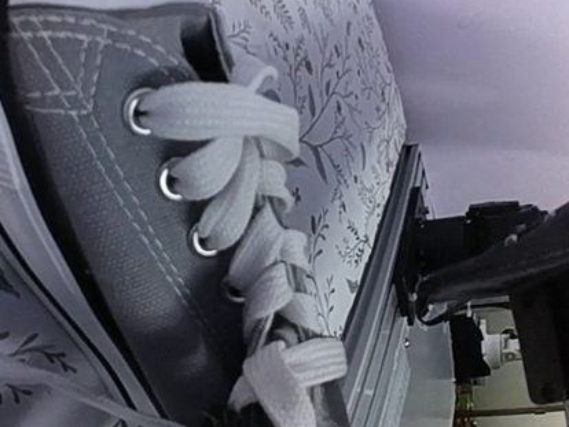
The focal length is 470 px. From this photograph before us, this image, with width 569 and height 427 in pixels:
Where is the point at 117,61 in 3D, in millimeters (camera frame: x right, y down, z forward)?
(-32, -29, 82)

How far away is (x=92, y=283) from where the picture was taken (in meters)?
0.09

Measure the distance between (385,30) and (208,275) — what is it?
0.60 metres

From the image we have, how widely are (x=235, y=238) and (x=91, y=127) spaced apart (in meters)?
0.04

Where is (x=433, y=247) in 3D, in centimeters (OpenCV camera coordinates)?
(16.2, 3.8, 49.2)

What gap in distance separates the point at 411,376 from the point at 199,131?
461 mm

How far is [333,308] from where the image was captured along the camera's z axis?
28.9 cm

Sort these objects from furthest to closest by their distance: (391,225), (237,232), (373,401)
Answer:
(391,225) → (373,401) → (237,232)

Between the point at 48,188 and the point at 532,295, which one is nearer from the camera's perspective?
the point at 48,188

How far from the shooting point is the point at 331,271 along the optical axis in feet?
0.96

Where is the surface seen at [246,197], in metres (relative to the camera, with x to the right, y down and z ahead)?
(-0.008, -0.004, 0.102)

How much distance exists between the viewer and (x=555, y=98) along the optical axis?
23.72 inches

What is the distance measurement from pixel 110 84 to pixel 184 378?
0.215 feet

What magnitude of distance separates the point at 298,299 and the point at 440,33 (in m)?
0.60

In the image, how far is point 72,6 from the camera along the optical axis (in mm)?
76

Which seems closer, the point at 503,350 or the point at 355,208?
the point at 355,208

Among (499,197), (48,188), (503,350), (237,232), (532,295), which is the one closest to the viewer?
(48,188)

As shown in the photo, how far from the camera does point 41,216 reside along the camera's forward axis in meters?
0.08

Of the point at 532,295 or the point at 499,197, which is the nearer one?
the point at 532,295

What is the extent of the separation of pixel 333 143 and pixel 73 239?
25.9 centimetres

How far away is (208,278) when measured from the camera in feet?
0.34

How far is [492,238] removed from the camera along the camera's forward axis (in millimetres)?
450

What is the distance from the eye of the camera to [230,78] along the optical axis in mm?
109
